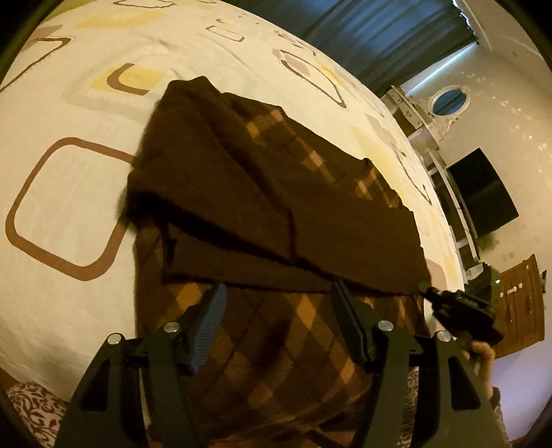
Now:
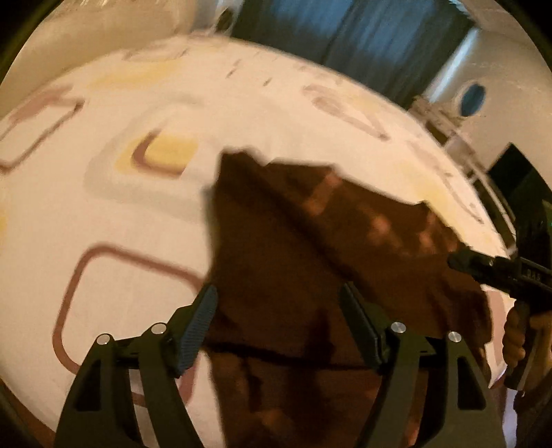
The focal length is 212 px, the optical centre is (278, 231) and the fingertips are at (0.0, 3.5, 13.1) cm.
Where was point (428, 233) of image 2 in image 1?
[368, 184]
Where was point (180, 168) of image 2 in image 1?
[145, 91]
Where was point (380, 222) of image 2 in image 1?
[314, 156]
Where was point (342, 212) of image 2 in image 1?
[278, 138]
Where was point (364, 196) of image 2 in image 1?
[305, 134]
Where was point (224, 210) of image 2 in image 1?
[170, 118]
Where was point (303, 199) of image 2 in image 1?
[244, 122]
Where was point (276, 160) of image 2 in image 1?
[227, 93]
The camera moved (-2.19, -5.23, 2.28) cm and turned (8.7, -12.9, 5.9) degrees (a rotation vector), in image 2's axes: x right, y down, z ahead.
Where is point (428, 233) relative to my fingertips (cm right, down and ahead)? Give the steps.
Same point in image 1: (368, 184)
Lens distortion: too large to triangulate
Depth ≈ 26.3 cm
Right of the camera ≈ 22.9 cm
Down from the camera ≈ 0.4 cm
Offset = (right, down, depth) - fingertips = (22.9, 0.4, 26.3) - (0.0, 3.5, 13.1) = (22.9, -3.1, 13.2) cm
Would closing now pinch that exact spot? no
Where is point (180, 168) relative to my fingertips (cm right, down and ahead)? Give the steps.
Same point in image 1: (145, 91)
Lens distortion: too large to triangulate
Depth ≈ 18.7 cm
Right of the camera ≈ -9.6 cm
Down from the camera ≈ -6.2 cm
Offset = (right, down, depth) - fingertips = (-9.6, -6.2, 18.7) - (0.0, 3.5, 13.1) = (-9.6, -9.7, 5.6) cm
Would closing now pinch that exact spot? no
